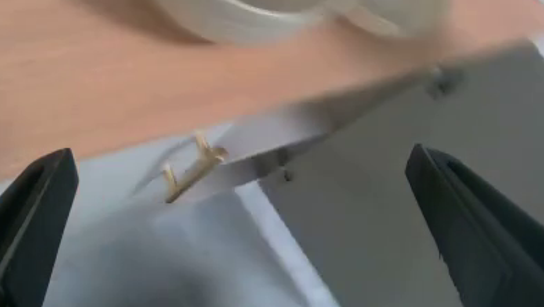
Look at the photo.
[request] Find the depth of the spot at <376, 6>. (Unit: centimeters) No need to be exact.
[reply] Roughly 40 centimeters.
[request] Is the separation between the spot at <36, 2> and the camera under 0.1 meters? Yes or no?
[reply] No.
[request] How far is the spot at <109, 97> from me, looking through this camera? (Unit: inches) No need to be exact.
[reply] Roughly 9 inches.
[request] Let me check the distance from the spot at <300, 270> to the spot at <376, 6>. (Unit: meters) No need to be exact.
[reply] Roughly 0.90 meters.
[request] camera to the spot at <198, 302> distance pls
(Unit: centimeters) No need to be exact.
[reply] Roughly 101 centimeters.
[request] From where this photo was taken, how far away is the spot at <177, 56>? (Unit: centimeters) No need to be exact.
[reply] Roughly 27 centimeters.
